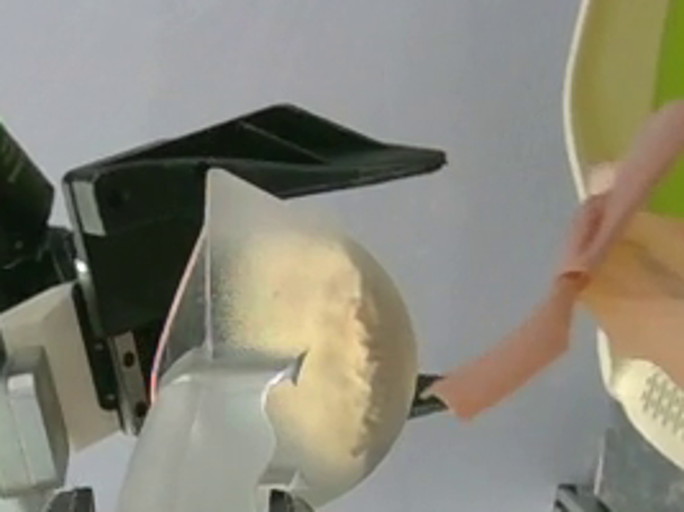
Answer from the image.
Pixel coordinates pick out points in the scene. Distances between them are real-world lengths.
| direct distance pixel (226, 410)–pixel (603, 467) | 0.835 meters |
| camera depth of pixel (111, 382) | 0.400 meters |
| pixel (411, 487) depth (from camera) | 1.028 meters |
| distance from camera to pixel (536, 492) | 1.049 meters |
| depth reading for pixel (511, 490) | 1.044 meters |
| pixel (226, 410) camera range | 0.170 meters |
